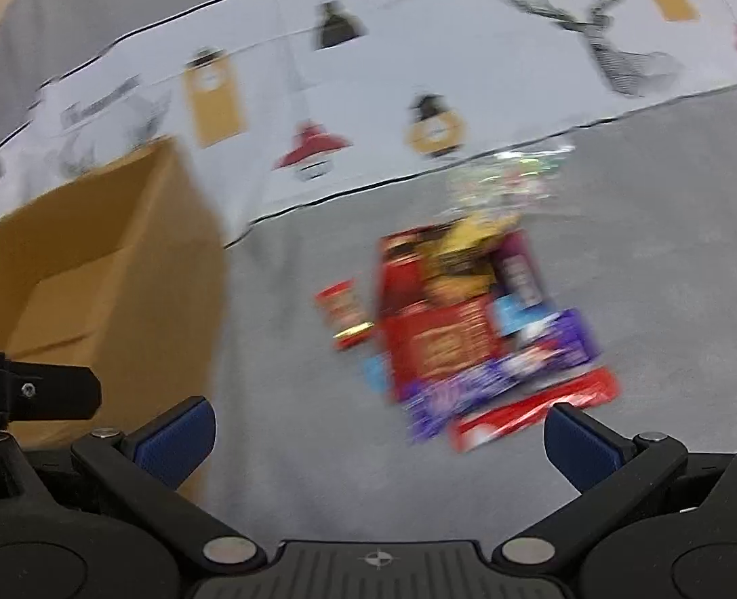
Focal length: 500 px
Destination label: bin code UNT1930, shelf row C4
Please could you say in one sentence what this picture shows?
A slightly blurry view past a black gripper shows a pile of colourful wrapped snacks, with an open cardboard box to the left and a white cloth printed with lamps behind.
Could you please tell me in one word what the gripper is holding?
Nothing
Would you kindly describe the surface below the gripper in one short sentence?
It is a plain grey surface, with a patterned white cloth along its far side.
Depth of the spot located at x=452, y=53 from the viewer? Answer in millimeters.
538 mm
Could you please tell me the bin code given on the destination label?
The bin code is UNT1930.
